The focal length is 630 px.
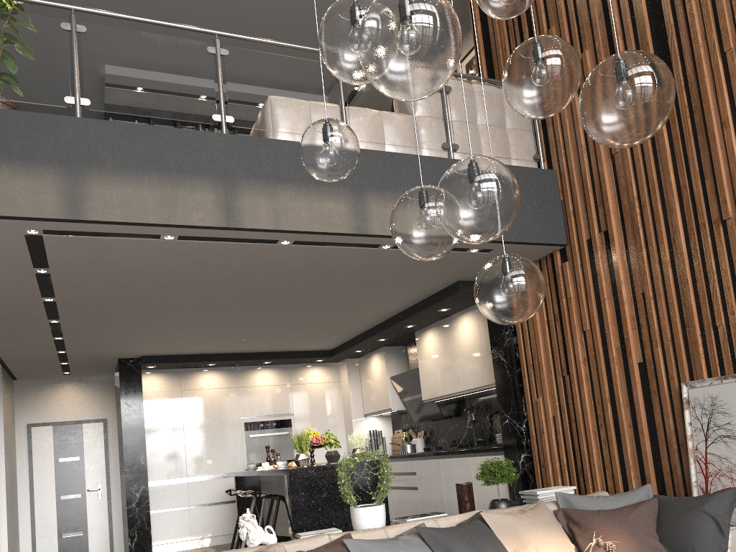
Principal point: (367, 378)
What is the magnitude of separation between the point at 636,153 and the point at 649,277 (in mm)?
833

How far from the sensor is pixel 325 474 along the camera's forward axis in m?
5.45

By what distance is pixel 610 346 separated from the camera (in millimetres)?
4467

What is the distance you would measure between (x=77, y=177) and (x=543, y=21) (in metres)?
3.74

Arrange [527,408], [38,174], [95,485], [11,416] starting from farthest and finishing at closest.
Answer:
[95,485] → [11,416] → [527,408] → [38,174]

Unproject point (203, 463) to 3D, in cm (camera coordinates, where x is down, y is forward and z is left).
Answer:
(110, 811, 213)

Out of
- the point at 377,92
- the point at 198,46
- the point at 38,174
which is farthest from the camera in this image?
the point at 377,92

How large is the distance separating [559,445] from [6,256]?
414 centimetres

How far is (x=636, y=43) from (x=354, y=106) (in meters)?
1.91

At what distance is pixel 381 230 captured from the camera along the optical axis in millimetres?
4194

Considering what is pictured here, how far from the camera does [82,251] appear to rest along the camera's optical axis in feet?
12.9

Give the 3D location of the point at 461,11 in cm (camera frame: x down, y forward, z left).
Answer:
(-390, 669, -99)

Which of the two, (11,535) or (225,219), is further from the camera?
(11,535)

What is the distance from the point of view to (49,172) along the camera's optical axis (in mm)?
3419

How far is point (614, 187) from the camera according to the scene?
4.40 meters

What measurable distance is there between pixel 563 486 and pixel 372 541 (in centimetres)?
179

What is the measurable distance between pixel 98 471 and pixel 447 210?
26.5ft

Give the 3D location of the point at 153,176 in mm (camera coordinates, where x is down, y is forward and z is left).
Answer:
(-1170, 3643, 1242)

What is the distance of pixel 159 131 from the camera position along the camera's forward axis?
3695 millimetres

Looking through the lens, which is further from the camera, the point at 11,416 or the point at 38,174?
the point at 11,416

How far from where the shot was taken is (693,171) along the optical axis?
3816 mm

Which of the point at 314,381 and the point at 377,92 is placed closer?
the point at 377,92

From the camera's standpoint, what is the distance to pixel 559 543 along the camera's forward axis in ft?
11.3
